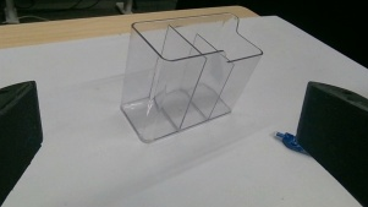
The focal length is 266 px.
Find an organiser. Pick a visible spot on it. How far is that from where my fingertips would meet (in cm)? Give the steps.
Where the fingertips would meet: at (175, 92), depth ~ 11.2 cm
Organiser: at (186, 82), depth ~ 22.9 cm
Forward = object depth - fingertip depth = 22.9 - 11.2 = 11.7 cm
Right of the fingertips ~ 2.0 cm
Down from the fingertips ~ -0.7 cm
Straight-line distance = sqrt(forward**2 + right**2 + down**2) = sqrt(11.7**2 + 2.0**2 + (-0.7)**2) = 11.9 cm
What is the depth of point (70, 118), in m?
0.272
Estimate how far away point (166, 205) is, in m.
0.220
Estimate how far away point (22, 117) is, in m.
0.079
